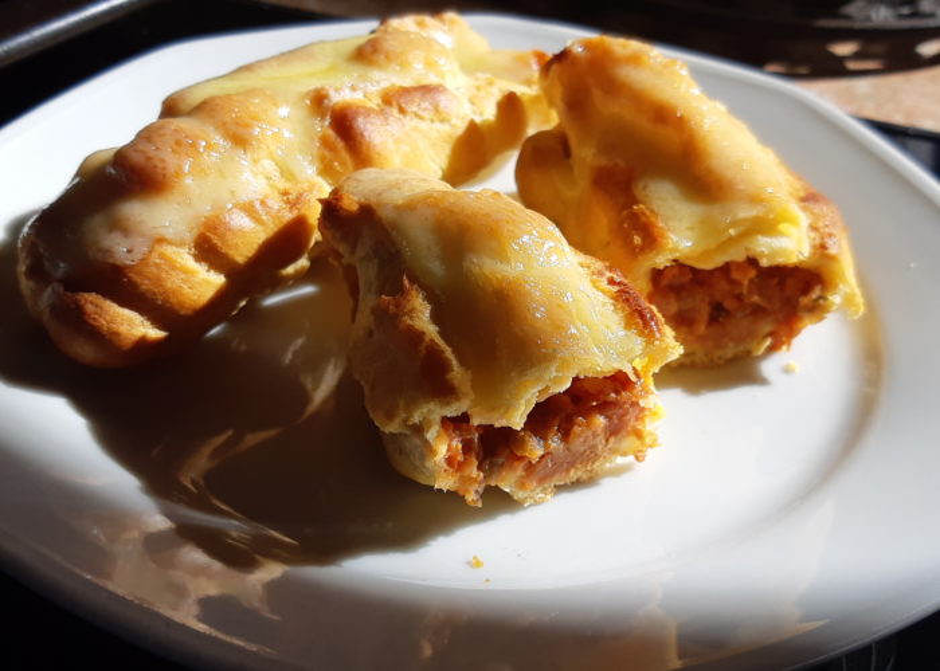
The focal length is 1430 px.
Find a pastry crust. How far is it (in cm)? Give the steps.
Pixel: (261, 179)
Endpoints: (31, 303), (539, 54)
Size in the image = sqrt((539 - 31)^2 + (303 - 54)^2) = 566 px
True size: about 12.5 cm
Depth = focal length * true size / size in the image = 1430 * 12.5 / 566 = 31.6 cm
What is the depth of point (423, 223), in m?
0.295
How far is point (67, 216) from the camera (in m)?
0.299
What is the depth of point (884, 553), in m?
0.283
